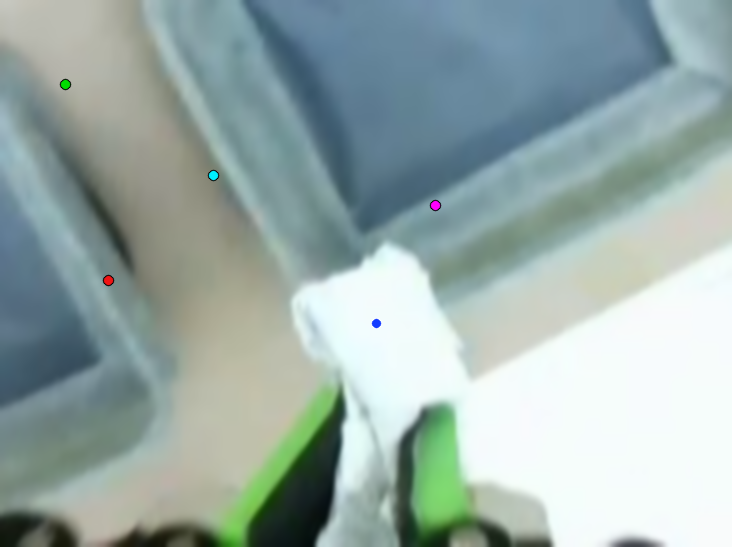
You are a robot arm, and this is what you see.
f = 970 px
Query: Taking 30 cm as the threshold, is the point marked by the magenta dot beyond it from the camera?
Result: Yes.
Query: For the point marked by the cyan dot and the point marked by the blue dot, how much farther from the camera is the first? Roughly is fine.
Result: 37 cm.
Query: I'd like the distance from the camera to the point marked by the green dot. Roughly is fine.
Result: 49 cm.
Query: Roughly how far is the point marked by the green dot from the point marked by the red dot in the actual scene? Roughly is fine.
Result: 12 cm.
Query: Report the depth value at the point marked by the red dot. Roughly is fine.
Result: 45 cm.
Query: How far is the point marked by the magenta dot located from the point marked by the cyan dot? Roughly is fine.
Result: 12 cm.
